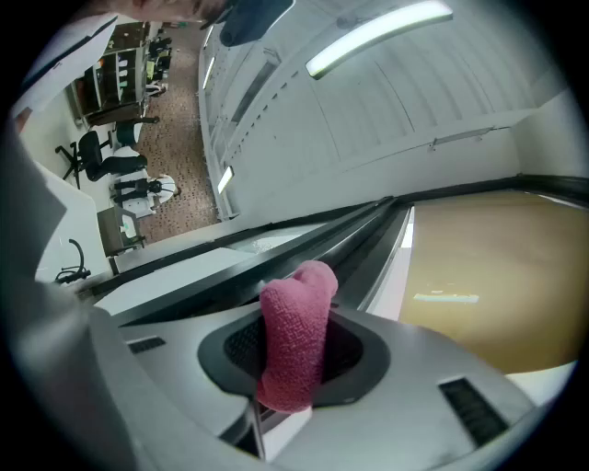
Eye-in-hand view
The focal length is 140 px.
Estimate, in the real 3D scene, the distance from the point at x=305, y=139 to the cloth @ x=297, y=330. 1.7 m
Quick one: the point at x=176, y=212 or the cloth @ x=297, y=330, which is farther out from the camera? The point at x=176, y=212
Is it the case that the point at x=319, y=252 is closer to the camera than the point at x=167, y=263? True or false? True
